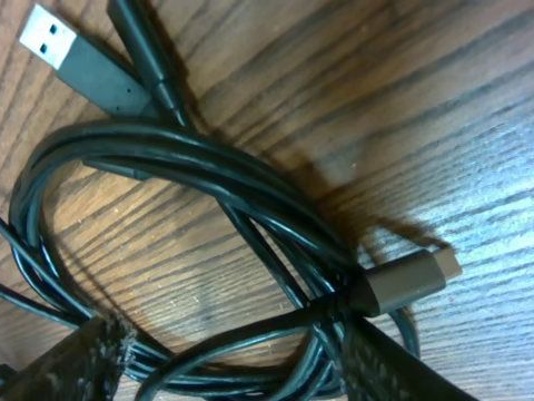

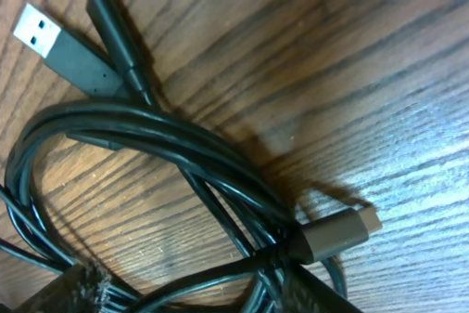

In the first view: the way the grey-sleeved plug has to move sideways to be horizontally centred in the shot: left.
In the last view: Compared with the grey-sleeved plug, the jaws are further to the left in the image.
